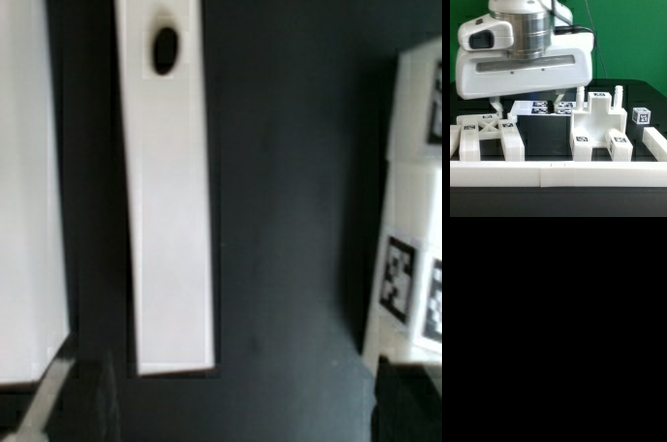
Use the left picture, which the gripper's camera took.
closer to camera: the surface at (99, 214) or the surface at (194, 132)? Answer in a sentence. In the comparison between the surface at (99, 214) and the surface at (194, 132), the closer to the camera is the surface at (194, 132).
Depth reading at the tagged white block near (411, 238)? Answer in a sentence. The distance from the camera to the tagged white block near (411, 238) is 14.1 centimetres.
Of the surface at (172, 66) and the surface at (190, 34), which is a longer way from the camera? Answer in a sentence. Between the surface at (172, 66) and the surface at (190, 34), the one lying at greater depth is the surface at (172, 66).
